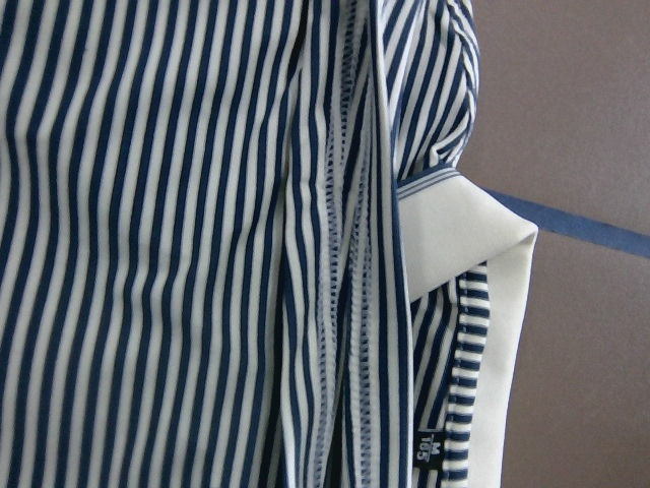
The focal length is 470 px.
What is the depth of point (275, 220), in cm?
15.9
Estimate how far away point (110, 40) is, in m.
0.14
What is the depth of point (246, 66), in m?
0.15
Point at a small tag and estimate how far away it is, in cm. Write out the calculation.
Location: (430, 441)
Edge pixels: (427, 469), (430, 431)
Span in the image = √((430 − 427)² + (469 − 431)²) = 38 px
True span ≈ 1.4 cm
Depth = focal length × true span ÷ span in the image = 470 × 1.4 ÷ 38 = 17.3 cm
